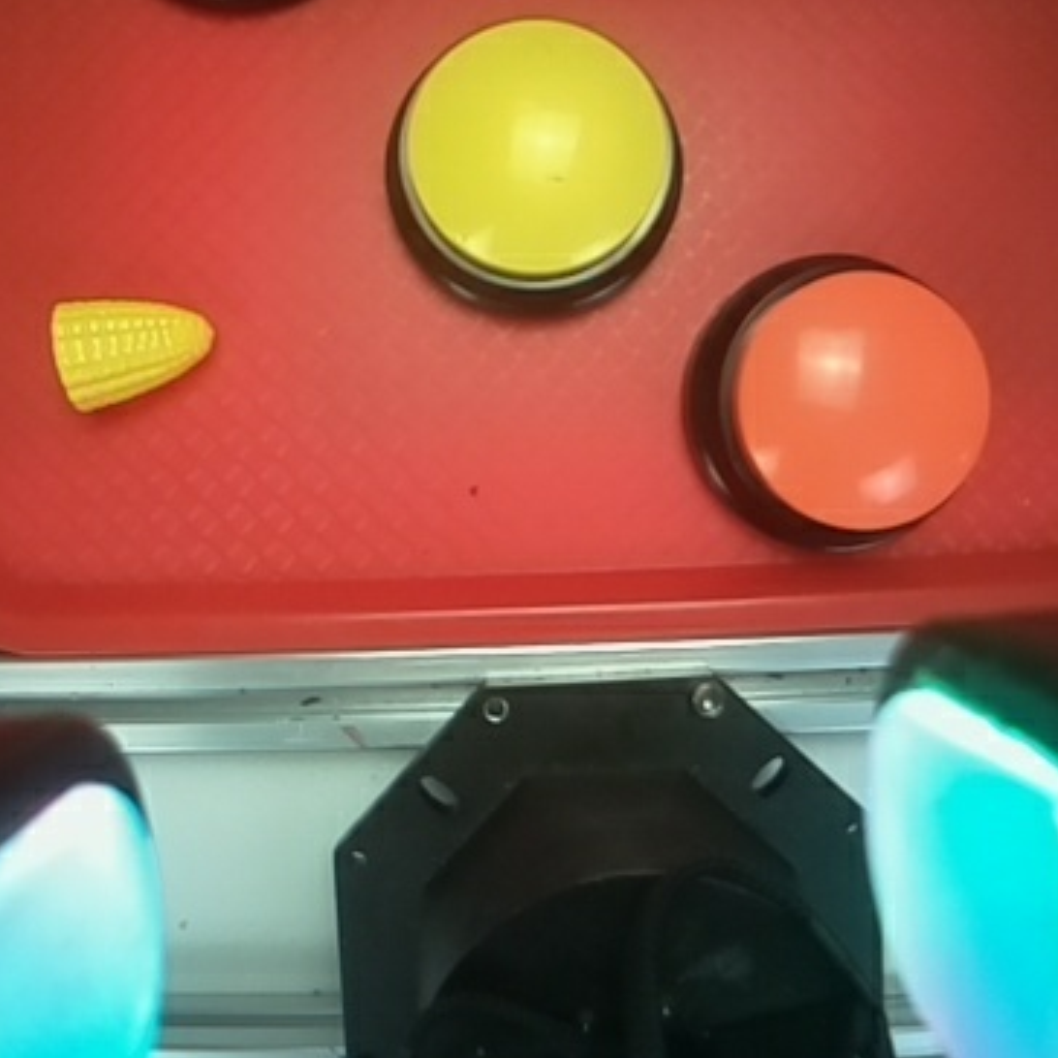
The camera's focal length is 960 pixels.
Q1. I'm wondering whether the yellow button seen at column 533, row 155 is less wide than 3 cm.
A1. No.

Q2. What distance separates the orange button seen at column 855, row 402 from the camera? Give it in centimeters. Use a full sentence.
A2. The distance from the camera to the orange button seen at column 855, row 402 is 25.8 cm.

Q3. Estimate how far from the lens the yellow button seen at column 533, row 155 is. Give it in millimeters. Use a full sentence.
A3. The depth of the yellow button seen at column 533, row 155 is 257 mm.

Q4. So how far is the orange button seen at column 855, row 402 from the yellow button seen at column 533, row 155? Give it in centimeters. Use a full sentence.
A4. The straight-line distance between the orange button seen at column 855, row 402 and the yellow button seen at column 533, row 155 is 11.0 cm.

